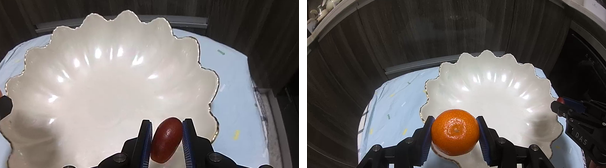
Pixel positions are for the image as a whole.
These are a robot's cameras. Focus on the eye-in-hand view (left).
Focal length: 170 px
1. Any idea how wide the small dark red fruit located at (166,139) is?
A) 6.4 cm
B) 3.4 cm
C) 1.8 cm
C)
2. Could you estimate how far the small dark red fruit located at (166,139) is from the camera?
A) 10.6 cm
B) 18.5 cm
A)
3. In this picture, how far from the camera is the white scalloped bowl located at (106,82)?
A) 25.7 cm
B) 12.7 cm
A)
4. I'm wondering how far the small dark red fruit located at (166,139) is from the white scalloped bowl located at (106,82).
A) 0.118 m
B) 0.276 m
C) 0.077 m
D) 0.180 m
D)
